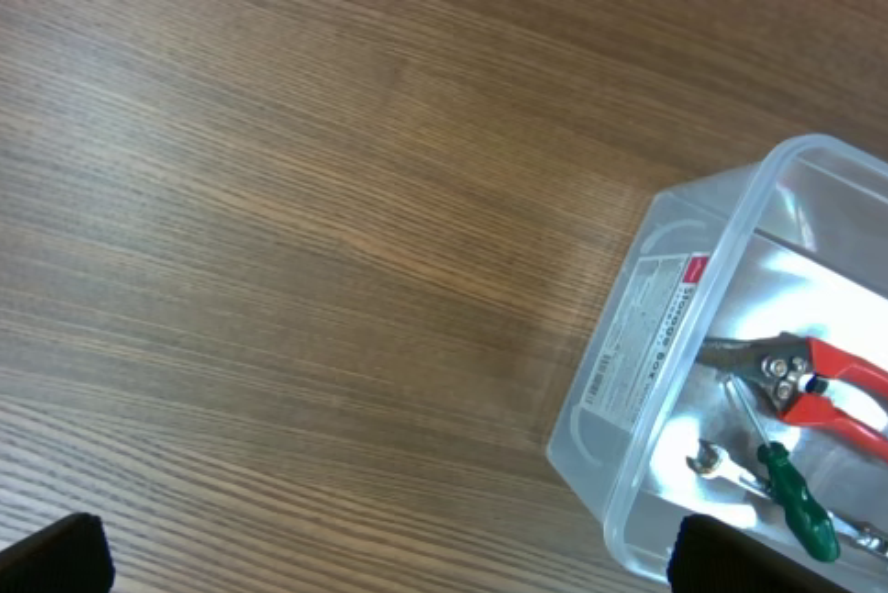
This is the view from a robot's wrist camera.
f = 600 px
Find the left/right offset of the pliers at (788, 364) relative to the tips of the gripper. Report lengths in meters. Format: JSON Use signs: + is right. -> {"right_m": 0.220}
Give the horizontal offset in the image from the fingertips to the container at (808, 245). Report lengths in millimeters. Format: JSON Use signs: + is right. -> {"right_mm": 234}
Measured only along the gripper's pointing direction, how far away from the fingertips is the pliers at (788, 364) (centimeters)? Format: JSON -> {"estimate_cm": 21.9}
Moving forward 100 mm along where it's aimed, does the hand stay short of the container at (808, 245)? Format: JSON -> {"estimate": true}
